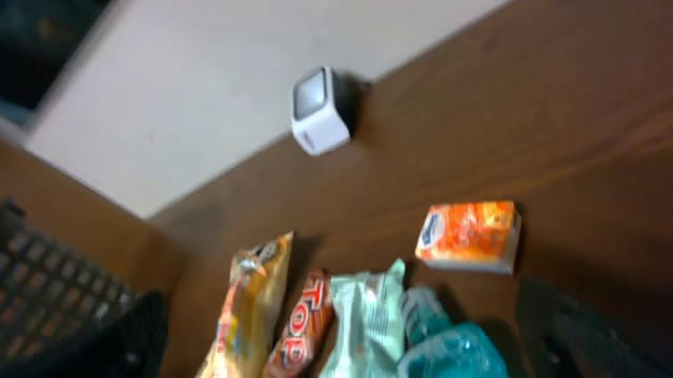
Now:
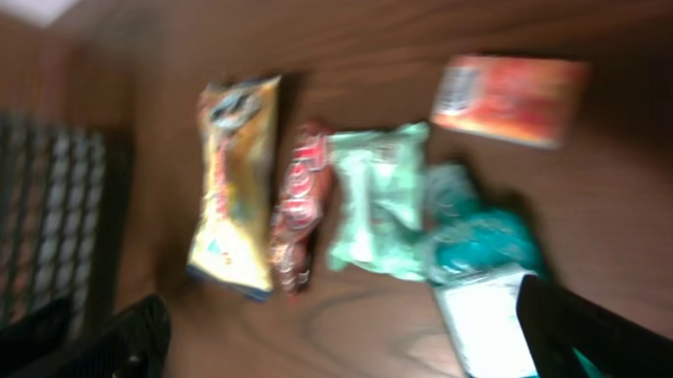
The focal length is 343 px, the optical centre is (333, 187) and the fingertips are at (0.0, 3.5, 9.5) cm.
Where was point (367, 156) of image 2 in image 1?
[355, 286]
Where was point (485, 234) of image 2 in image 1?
[454, 348]
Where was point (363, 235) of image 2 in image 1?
[345, 359]
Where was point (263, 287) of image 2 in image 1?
out of view
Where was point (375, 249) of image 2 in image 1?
[356, 375]
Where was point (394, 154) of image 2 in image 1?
[379, 285]
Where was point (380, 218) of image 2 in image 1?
[364, 347]
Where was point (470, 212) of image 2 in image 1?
[439, 328]
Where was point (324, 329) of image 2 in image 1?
out of view
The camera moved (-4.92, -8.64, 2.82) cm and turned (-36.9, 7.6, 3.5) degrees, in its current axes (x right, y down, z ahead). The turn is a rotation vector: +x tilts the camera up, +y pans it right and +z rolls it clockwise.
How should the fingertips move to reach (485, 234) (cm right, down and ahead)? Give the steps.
In image 1: (454, 348)
Lens distortion: small
Without the rotation = (454, 348) rotated by (36.9, -7.6, -3.5) degrees = (399, 109)
Disparity in y = 109 - 234 = -125 px
Pixels from centre = 109 - 187 = -78 px
Depth = (focal length * move down - pixels from centre * move ahead) / disparity = (343 * (-8.64) - (-78) * 2.82) / (-125) = (-2963.52 - (-219.96)) / (-125) = -2743.56 / (-125) = 21.9 cm
Right of the camera = (x - centre x) * depth / focal length = (485 - 333) * 21.9 / 343 = 9.7 cm
Down from the camera = (y - centre y) * depth / focal length = (234 - 187) * 21.9 / 343 = 3.0 cm
From the fingertips = (right, down, depth) - fingertips = (9.7, 3.0, 21.9) - (0.0, 3.5, 9.5) = (9.7, -0.5, 12.4) cm
Would the fingertips close on that exact spot? no
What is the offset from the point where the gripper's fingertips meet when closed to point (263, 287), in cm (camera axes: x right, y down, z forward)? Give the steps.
In image 1: out of view, so can't triangulate
Depth ~ 31.8 cm
Right of the camera = (x - centre x) * depth / focal length = (263 - 333) * 31.8 / 343 = -6.5 cm
Down from the camera = (y - centre y) * depth / focal length = (287 - 187) * 31.8 / 343 = 9.3 cm
From the fingertips = (right, down, depth) - fingertips = (-6.5, 9.3, 31.8) - (0.0, 3.5, 9.5) = (-6.5, 5.8, 22.3) cm
Would the fingertips close on that exact spot? no
